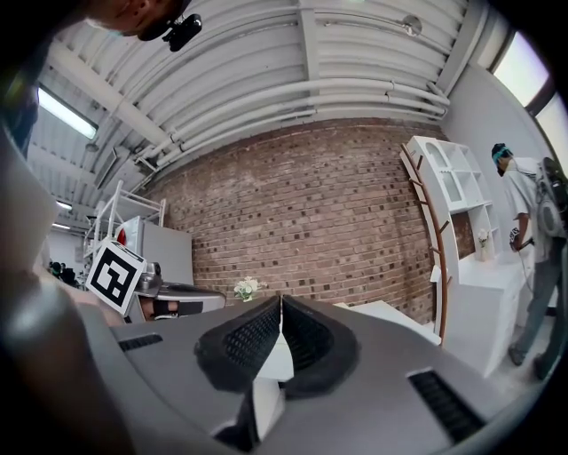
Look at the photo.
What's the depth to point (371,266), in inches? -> 34 inches
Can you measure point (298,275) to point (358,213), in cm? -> 67 centimeters
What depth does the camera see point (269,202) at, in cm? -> 112 centimeters
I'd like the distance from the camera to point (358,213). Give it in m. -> 0.96 meters
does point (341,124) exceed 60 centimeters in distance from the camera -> yes
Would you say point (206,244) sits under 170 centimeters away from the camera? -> yes
